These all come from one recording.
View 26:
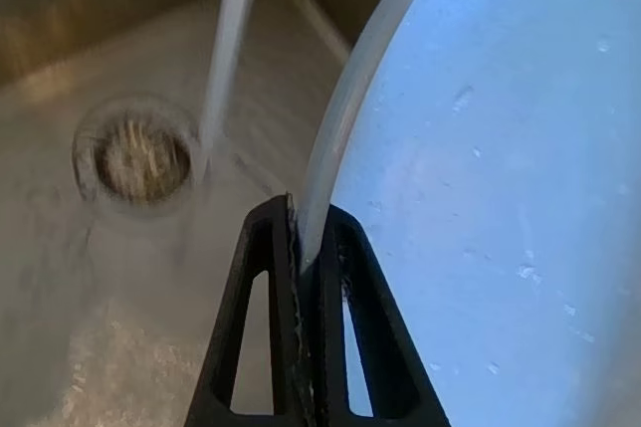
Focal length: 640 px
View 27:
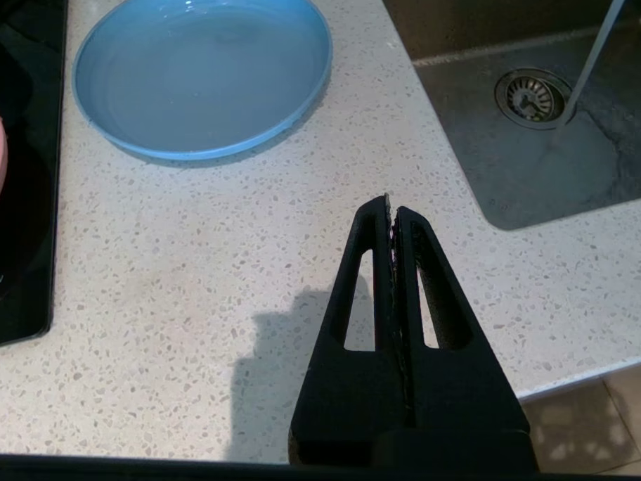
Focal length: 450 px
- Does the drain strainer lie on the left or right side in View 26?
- left
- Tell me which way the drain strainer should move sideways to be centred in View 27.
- left
